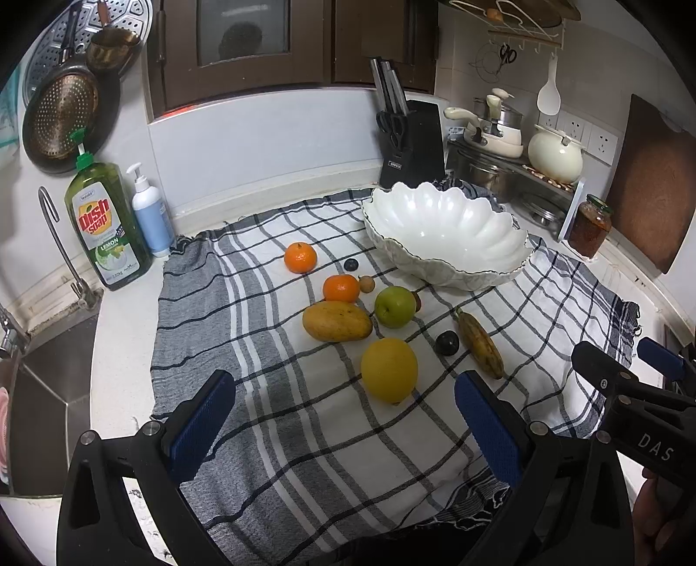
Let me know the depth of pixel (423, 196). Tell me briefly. Pixel (423, 196) has a depth from the camera of 48.8 cm.
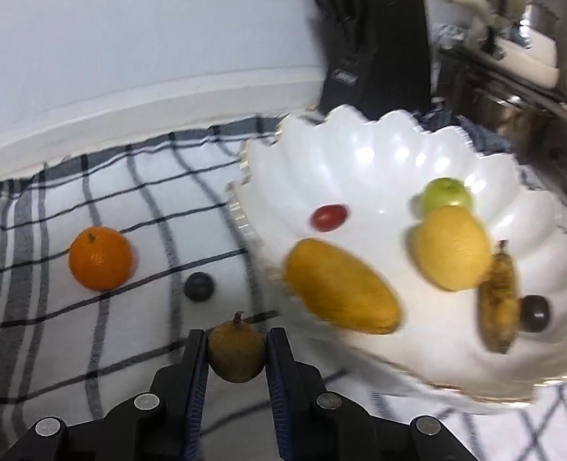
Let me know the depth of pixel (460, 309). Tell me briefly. Pixel (460, 309) has a depth from the camera of 21.1 cm.
